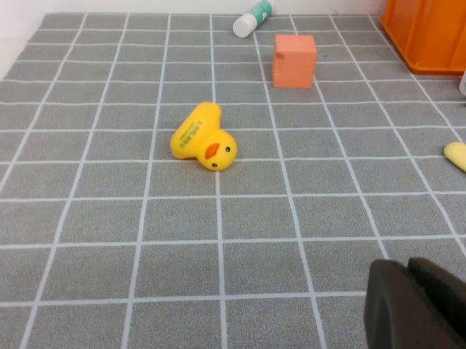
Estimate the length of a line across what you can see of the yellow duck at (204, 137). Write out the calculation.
Physical size ~ 4.4 cm
Edge pixels: (184, 120), (233, 161)
Size in the image = sqrt((233 - 184)**2 + (161 - 120)**2) = 64 px
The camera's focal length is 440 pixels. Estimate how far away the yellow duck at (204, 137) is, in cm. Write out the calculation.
Distance from the camera = focal length * physical size / size in the image = 440 * 4.4 / 64 = 30.3 cm
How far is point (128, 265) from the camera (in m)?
0.254
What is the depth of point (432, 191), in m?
0.307
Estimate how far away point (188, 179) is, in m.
0.313
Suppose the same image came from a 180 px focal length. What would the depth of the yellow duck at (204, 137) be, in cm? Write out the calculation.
Distance from the camera = focal length * physical size / size in the image = 180 * 4.4 / 64 = 12.4 cm
